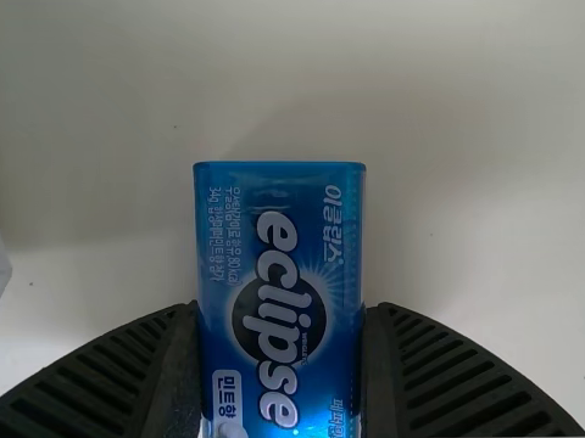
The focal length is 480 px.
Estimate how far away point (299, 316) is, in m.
0.102
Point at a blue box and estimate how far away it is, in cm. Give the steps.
Pixel: (277, 223)
Edge pixels: (200, 323), (361, 323)
Apparent size = 361 - 200 = 161 px
Real size ~ 3.5 cm
Distance = focal length * real size / apparent size = 480 * 3.5 / 161 = 10.4 cm
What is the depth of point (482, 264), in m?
0.131
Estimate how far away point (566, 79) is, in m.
0.124
